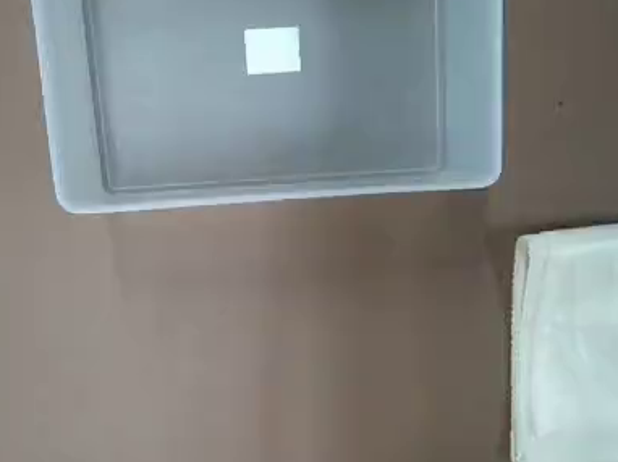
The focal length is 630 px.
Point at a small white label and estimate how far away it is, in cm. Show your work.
Location: (272, 49)
Opposite edges: (247, 52), (298, 49)
Size in the image = sqrt((298 - 247)^2 + (52 - 49)^2) = 51 px
True size ≈ 4.4 cm
Distance from the camera = focal length * true size / size in the image = 630 * 4.4 / 51 = 54.4 cm
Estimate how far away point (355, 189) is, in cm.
47.2
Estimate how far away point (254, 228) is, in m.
0.558
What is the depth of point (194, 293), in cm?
56.7
